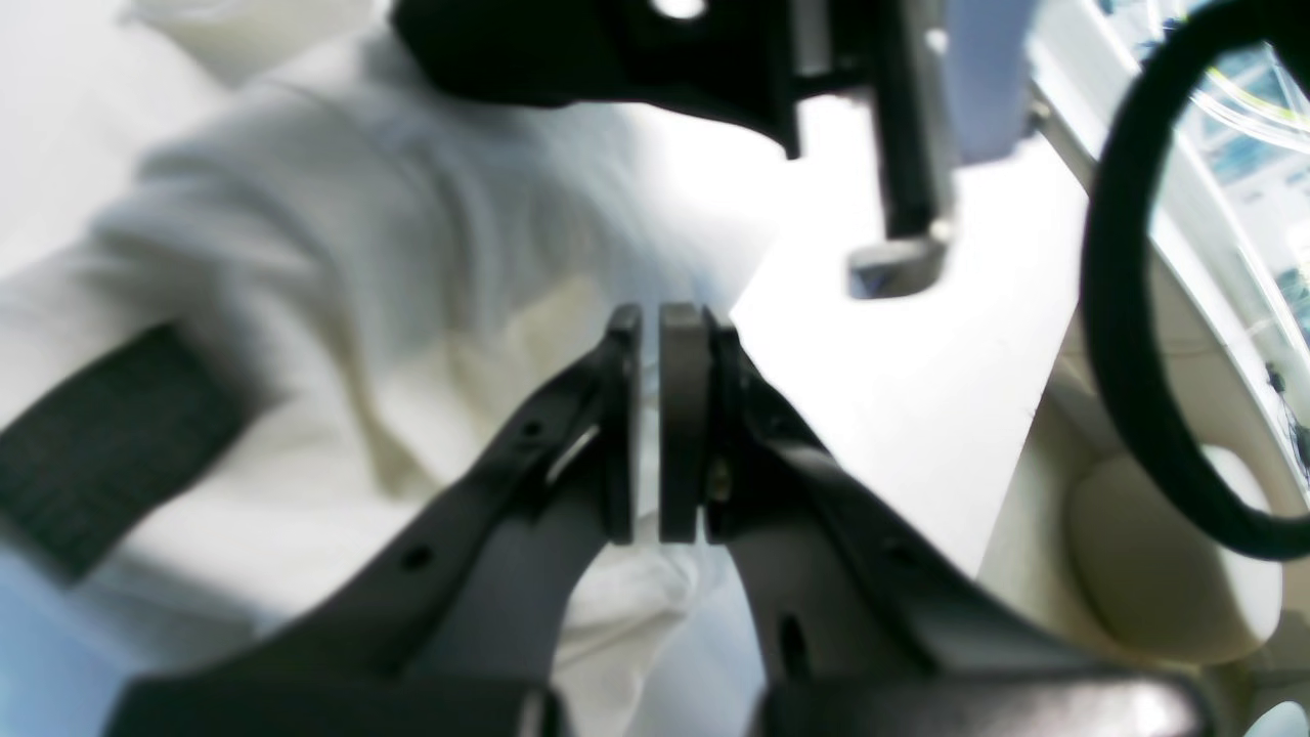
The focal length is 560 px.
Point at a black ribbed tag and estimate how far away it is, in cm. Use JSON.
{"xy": [103, 449], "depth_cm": 13.0}
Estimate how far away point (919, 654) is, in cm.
5.0
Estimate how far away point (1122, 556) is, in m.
1.21
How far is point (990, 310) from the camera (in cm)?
32.5
